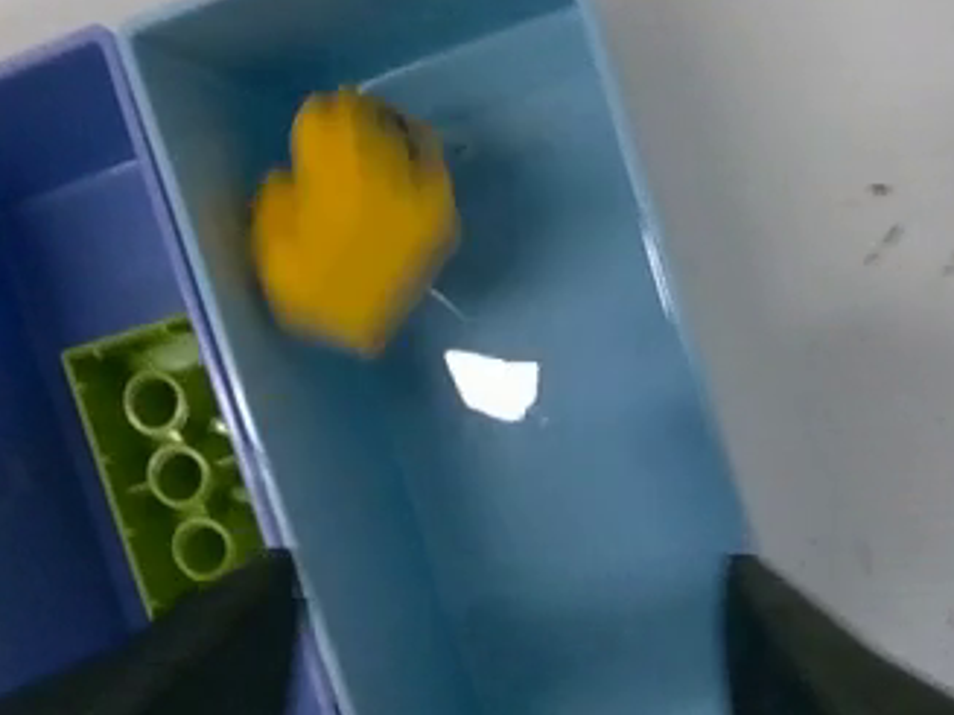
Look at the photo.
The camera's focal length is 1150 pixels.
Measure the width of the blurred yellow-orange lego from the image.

3.6 centimeters

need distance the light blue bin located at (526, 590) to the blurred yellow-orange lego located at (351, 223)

10.0 centimeters

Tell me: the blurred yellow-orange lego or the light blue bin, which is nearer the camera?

The blurred yellow-orange lego

